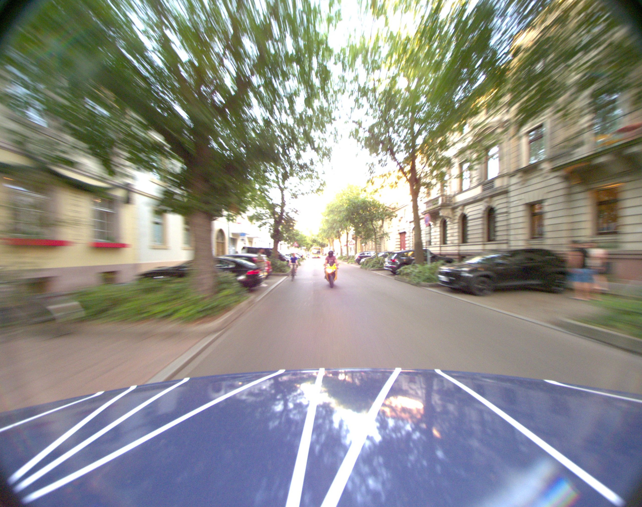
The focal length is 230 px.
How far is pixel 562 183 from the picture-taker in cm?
948

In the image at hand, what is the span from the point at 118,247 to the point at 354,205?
1535 cm

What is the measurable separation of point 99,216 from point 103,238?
110cm

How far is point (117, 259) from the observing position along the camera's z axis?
32.1 feet

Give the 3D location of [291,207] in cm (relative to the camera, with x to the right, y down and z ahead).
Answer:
(-246, -386, 1787)

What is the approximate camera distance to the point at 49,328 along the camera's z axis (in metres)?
3.68

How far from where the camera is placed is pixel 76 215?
26.6 feet

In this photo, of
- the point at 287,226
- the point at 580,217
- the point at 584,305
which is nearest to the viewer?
the point at 584,305

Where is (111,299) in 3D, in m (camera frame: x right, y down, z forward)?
(-4.38, 0.90, 4.68)

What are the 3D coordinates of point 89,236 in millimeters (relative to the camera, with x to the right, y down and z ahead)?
(-8868, -750, 8600)

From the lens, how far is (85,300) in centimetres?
543

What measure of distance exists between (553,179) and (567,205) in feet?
4.82

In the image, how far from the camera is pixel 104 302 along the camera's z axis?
4768mm

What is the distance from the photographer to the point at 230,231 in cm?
2329

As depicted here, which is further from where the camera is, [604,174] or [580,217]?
[580,217]

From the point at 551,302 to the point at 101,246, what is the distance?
52.6 feet

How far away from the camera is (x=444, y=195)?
1994 cm

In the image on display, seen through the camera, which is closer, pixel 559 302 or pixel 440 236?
pixel 559 302

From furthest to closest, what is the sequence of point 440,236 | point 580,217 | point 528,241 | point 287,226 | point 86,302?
point 440,236
point 287,226
point 528,241
point 580,217
point 86,302

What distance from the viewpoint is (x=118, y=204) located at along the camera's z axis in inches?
390

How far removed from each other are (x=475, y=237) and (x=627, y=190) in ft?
25.3

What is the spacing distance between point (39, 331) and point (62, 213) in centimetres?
649

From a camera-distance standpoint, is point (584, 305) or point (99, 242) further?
point (99, 242)
